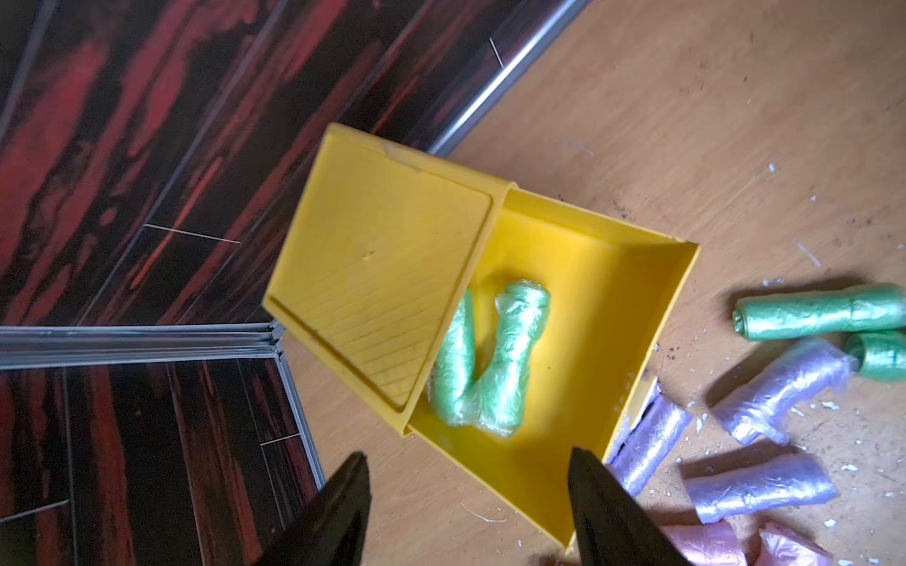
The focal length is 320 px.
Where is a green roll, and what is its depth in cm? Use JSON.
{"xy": [813, 317], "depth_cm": 28.1}
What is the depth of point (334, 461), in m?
0.536
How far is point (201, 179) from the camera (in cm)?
35.5
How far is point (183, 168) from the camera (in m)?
0.335
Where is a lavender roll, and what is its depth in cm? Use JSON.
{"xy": [791, 480], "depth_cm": 27.7}
